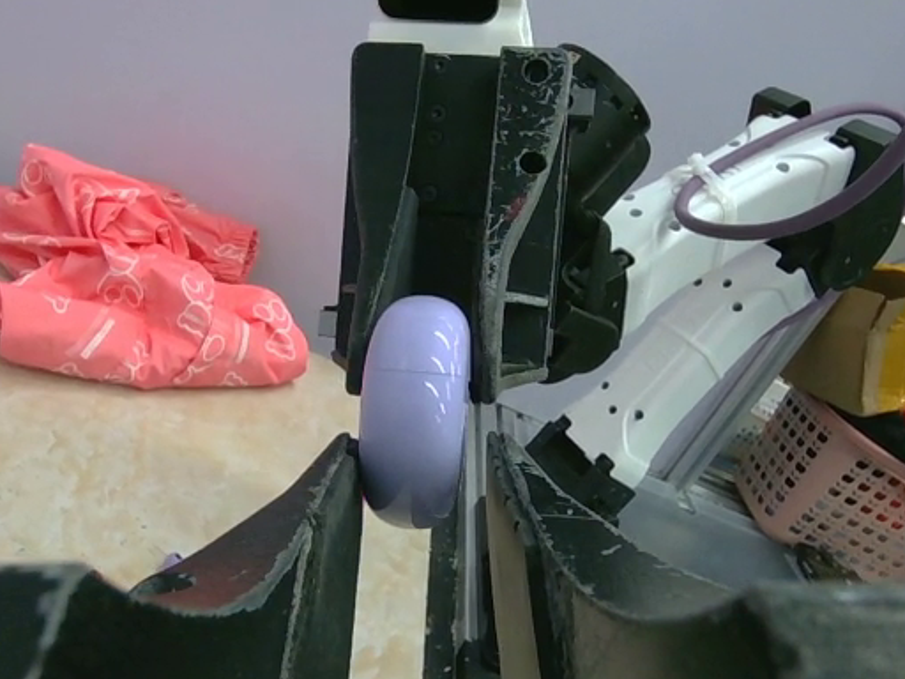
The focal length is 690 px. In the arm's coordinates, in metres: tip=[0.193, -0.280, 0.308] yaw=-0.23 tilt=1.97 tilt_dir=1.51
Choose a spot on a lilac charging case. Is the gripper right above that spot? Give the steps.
Lilac charging case: pixel (418, 359)
Spot straight below the gripper: (425, 448)
Error right in the image ≈ -0.011 m
Error up in the image ≈ -0.011 m (as if seen from straight overhead; perspective puts the point's pixel above the landing spot)
Image right, in the arm's axes = (cos(yaw), sin(yaw)) = (cos(-0.23), sin(-0.23)) = (0.974, -0.228)
Image up, in the arm's axes = (-sin(yaw), cos(yaw)) = (0.228, 0.974)
Move = error right · image right + error up · image up = -0.011 · (0.974, -0.228) + (-0.011) · (0.228, 0.974) = (-0.013, -0.008) m
Target = tip + move = (0.193, -0.280) + (-0.013, -0.008) = (0.180, -0.288) m
Distance to move = √((-0.013)² + (-0.008)²) = 0.015 m
Lined up (within 0.02 m)? 0.015 < 0.02, so yes
